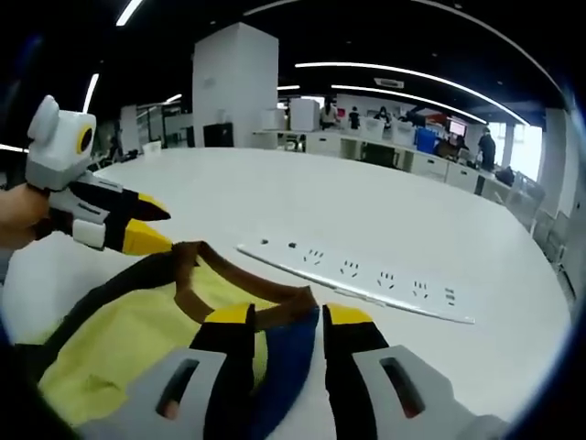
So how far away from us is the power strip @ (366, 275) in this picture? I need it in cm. 18.7 cm
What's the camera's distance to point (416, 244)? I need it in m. 0.231 m
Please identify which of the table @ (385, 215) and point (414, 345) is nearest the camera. Point (414, 345)
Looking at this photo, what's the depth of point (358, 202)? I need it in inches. 13.8 in
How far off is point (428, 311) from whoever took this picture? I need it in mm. 137 mm
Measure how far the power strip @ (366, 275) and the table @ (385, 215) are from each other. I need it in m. 0.158 m
